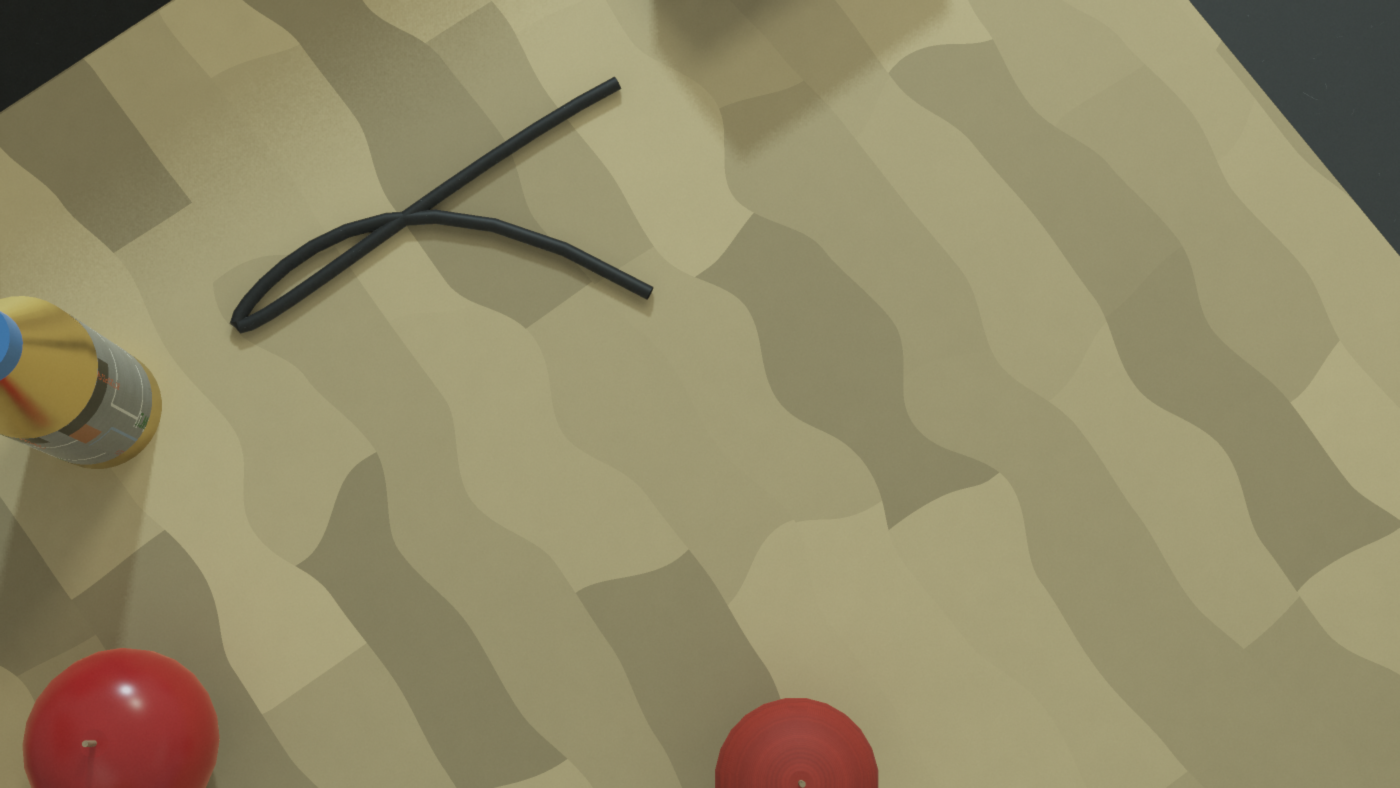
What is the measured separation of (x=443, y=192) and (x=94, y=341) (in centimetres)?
17.8

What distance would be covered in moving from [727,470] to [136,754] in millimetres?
282

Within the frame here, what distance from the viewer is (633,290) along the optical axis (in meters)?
0.806

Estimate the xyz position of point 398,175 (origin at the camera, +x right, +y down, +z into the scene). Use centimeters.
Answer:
(-14.3, -10.4, 82.1)

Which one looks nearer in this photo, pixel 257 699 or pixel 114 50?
pixel 257 699

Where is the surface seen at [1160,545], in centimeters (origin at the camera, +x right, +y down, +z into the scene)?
(21.1, 6.9, 79.0)

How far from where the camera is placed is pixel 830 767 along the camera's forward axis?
71.0cm

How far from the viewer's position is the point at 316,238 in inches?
31.86

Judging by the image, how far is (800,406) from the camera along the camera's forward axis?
2.630 ft

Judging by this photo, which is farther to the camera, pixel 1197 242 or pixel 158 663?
pixel 1197 242

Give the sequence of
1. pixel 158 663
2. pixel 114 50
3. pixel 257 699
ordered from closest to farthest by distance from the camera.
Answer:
1. pixel 158 663
2. pixel 257 699
3. pixel 114 50

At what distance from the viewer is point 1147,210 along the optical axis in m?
0.820

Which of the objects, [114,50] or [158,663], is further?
[114,50]

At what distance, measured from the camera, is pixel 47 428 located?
0.701 m

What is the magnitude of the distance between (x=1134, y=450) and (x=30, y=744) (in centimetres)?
49.9

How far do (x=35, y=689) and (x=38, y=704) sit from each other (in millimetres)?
64

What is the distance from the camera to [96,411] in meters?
0.723

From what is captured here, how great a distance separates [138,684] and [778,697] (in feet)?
0.903

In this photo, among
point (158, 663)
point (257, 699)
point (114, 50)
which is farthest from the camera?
point (114, 50)

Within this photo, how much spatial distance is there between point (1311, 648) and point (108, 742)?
0.524 m

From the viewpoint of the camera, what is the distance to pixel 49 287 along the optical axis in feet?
2.659

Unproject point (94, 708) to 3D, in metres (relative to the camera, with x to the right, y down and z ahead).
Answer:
(-0.247, 0.128, 0.704)

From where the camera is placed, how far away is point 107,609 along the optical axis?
0.783 m
